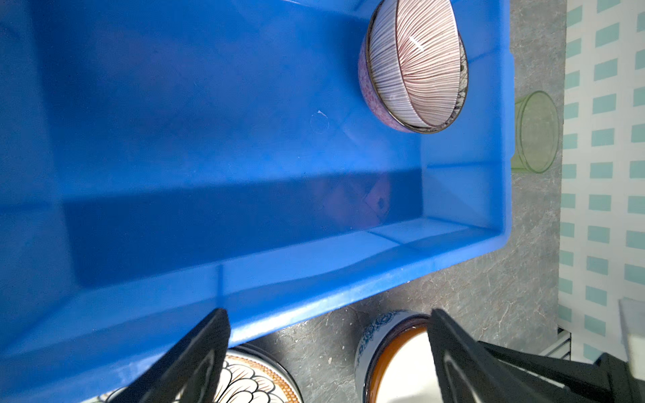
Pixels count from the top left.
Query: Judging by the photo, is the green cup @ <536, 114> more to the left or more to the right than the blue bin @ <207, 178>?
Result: right
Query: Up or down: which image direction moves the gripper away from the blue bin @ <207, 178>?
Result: down
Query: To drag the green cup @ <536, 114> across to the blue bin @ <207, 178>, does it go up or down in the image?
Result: down
